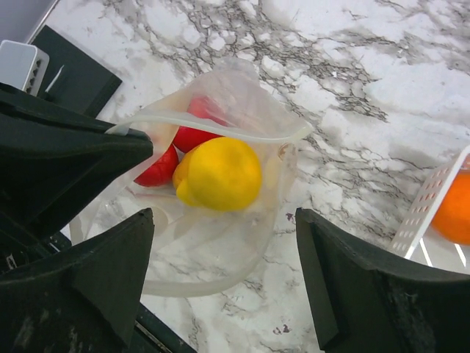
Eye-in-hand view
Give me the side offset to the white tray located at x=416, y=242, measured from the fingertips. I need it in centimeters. Right by 16.9 centimeters
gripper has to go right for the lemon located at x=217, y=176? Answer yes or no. No
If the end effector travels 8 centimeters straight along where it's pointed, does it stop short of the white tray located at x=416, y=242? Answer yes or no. No
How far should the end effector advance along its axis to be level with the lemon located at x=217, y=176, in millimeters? Approximately 84 millimeters
